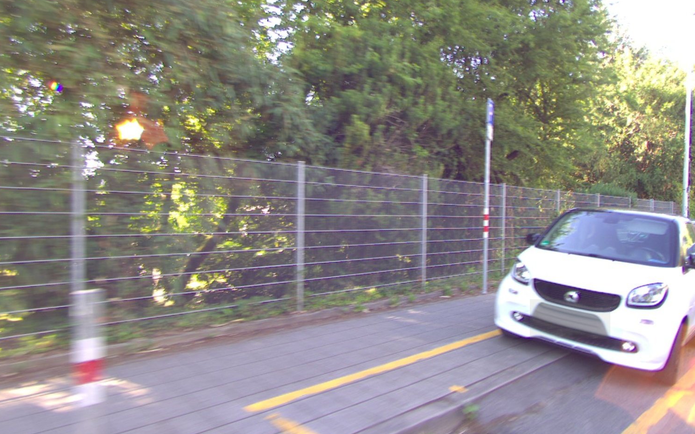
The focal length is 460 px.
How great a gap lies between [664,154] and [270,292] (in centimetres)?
1579

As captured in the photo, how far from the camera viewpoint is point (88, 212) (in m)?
4.64

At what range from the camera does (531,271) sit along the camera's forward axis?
4.97 m

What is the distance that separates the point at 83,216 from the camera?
4.14 meters

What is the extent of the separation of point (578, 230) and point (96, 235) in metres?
6.08

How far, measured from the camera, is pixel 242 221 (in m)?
7.99

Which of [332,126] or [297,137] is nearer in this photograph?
[297,137]

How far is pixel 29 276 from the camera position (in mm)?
4073

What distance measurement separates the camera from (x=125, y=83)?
14.2ft

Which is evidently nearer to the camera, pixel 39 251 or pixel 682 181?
pixel 39 251

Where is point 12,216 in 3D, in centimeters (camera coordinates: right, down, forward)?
(-310, 0, 416)

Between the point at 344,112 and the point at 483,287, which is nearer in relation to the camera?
the point at 344,112

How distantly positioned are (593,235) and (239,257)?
801 cm

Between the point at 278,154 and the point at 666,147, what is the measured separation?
17.3 meters

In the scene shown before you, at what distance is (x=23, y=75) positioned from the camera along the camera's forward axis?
4150 millimetres

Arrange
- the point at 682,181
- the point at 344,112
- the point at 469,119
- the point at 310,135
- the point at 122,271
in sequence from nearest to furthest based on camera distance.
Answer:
the point at 122,271
the point at 310,135
the point at 344,112
the point at 469,119
the point at 682,181

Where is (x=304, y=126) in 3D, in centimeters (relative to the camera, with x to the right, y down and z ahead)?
(-57, -113, 601)

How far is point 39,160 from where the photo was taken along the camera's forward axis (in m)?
4.10

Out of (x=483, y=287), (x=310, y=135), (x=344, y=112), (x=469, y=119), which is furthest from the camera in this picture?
(x=469, y=119)

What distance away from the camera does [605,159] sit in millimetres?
18943

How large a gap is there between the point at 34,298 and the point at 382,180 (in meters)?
5.64

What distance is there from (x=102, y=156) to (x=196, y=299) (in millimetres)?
7838

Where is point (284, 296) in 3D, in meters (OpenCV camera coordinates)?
(-1.70, 2.06, 12.44)
